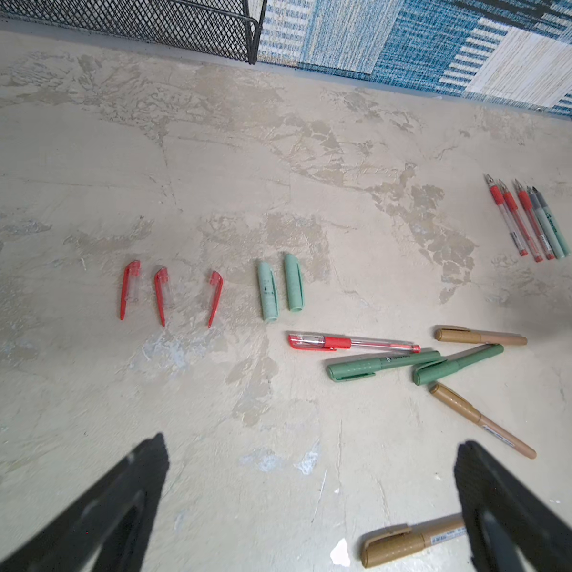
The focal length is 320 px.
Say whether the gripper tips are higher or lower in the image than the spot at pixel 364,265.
In the image, the gripper tips appear lower than the spot at pixel 364,265.
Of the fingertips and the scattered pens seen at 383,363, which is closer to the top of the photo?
The scattered pens seen at 383,363 is closer to the top edge than the fingertips.
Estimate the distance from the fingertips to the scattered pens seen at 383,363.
The distance from the fingertips to the scattered pens seen at 383,363 is 25.1 cm.
